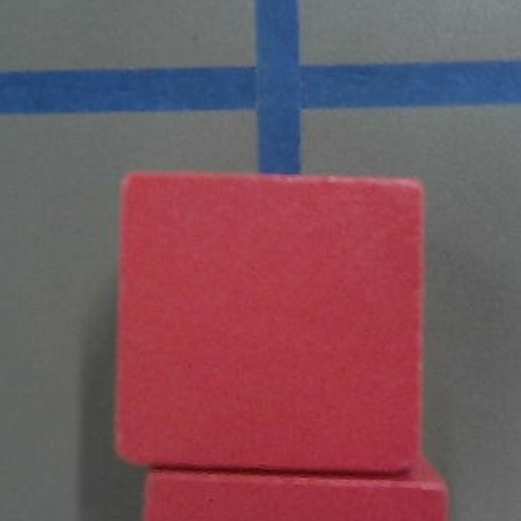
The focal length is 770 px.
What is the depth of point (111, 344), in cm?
18.0
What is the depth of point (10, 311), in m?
0.182
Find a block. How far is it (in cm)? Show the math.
Location: (269, 345)
Edges: (120, 319), (421, 327)
Size in pixels = √((421 - 120)² + (327 - 319)²) = 301 px
Physical size ≈ 5.1 cm
Distance = focal length × physical size / size in pixels = 770 × 5.1 / 301 = 13.0 cm
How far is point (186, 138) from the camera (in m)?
0.180
